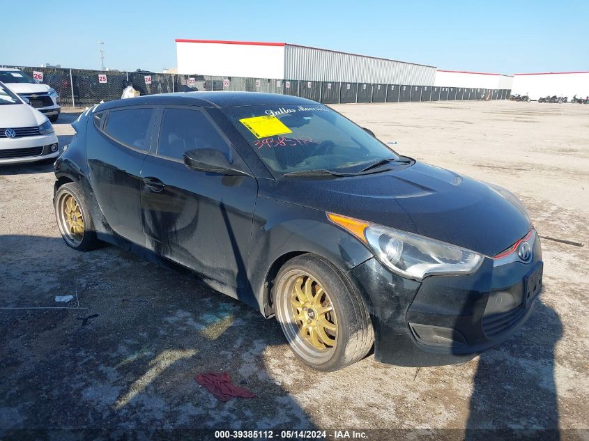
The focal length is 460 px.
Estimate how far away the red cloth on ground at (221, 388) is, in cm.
272.1
